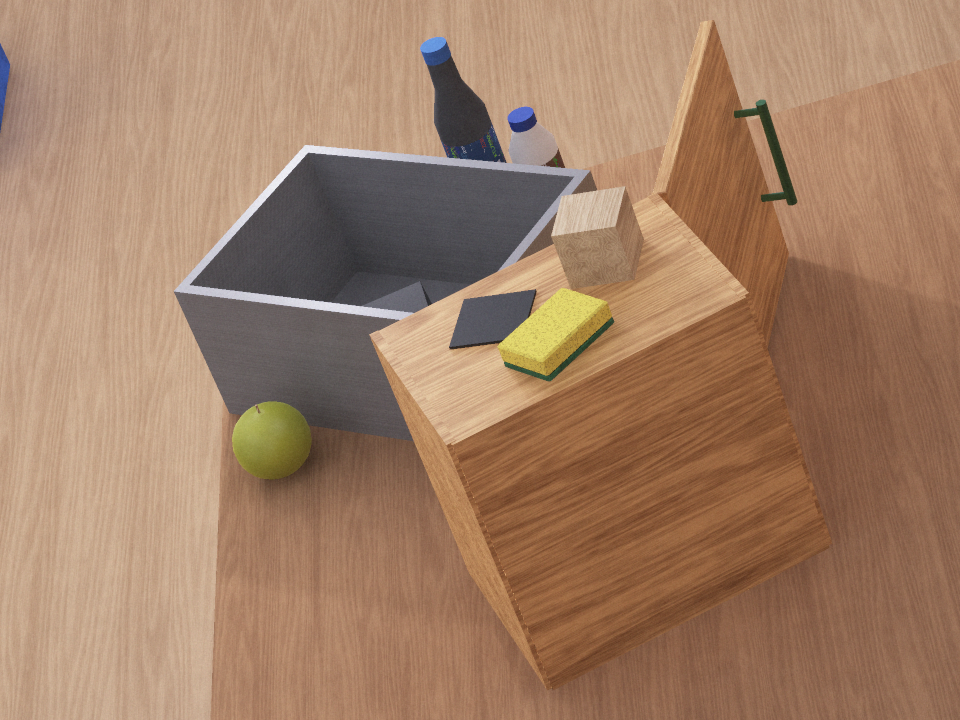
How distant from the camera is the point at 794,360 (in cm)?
338.0

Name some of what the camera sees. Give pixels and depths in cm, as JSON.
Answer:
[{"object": "block", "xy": [597, 237], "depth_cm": 301.6}]

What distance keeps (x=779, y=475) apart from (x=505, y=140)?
2083 millimetres

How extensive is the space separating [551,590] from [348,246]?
2.620ft

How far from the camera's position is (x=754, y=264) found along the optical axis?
3.394 m

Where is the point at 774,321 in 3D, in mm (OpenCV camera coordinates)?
(304, -40, 3443)

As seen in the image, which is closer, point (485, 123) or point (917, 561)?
point (917, 561)

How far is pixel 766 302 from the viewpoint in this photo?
3421mm

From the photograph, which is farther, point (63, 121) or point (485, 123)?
point (63, 121)

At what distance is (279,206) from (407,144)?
5.105 feet

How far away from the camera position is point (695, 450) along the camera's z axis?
3026 millimetres

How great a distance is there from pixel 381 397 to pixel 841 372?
0.478m

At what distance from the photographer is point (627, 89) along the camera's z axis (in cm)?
510.1

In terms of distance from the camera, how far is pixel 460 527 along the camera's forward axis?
3.147 meters

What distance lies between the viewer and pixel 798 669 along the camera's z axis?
3.018 metres

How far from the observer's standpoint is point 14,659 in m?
4.454

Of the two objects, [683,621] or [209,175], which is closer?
[683,621]

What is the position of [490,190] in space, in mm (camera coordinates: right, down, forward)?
(11, -180, 3542)
